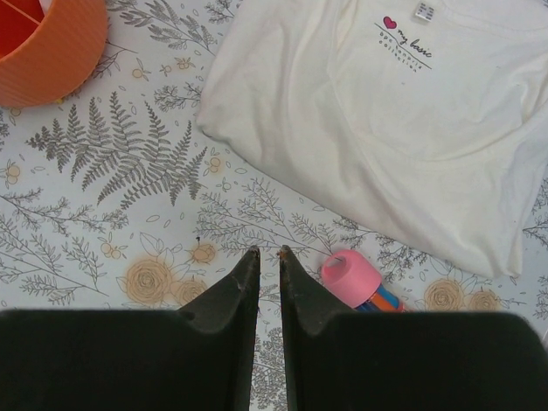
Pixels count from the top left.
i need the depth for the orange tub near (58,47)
23.2 cm
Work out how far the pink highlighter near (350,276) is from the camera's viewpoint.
28.1 cm
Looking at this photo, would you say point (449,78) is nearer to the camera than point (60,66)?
no
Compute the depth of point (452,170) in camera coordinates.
30.9 cm
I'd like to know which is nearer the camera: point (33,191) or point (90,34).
point (90,34)
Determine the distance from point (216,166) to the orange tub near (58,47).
14.5 cm
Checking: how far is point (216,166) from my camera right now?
31.4 cm
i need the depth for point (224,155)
31.4 cm
